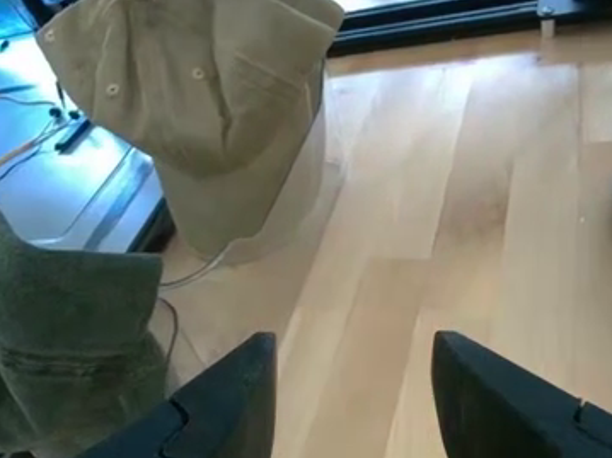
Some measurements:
Compare the spot at pixel 307,441 with the spot at pixel 379,220: which one is closer to the camera?
Answer:
In the comparison between the spot at pixel 307,441 and the spot at pixel 379,220, the closer to the camera is the spot at pixel 307,441.
What's the range from the camera to the spot at pixel 496,327?
Answer:
The camera depth at the spot at pixel 496,327 is 33.8 cm.
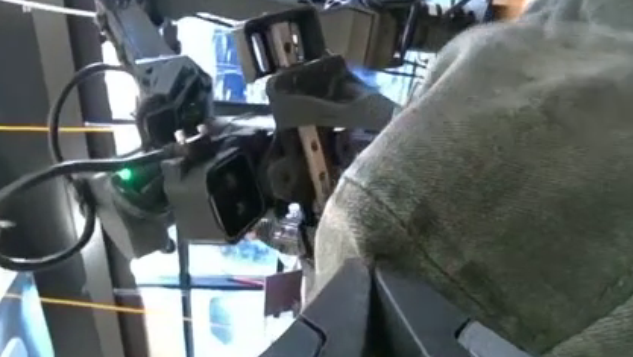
Compare the spot at pixel 52,6 with the spot at pixel 406,35: which one is closer to the camera?
Answer:
In the comparison between the spot at pixel 52,6 and the spot at pixel 406,35, the closer to the camera is the spot at pixel 406,35.
What's the range from the camera to the spot at pixel 308,81?
Answer:
The camera depth at the spot at pixel 308,81 is 27.9 cm.
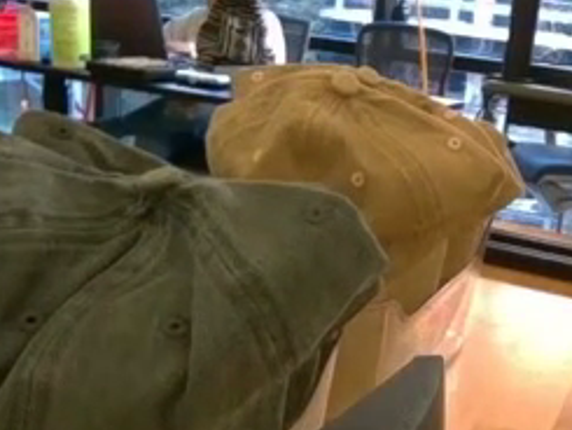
Compare the spot at pixel 479,382 with the spot at pixel 260,185: which one is closer to the camera?
Answer:
In the comparison between the spot at pixel 479,382 and the spot at pixel 260,185, the closer to the camera is the spot at pixel 260,185.
What's the range from the camera to the spot at pixel 47,24?
Answer:
The camera depth at the spot at pixel 47,24 is 255.0 cm.
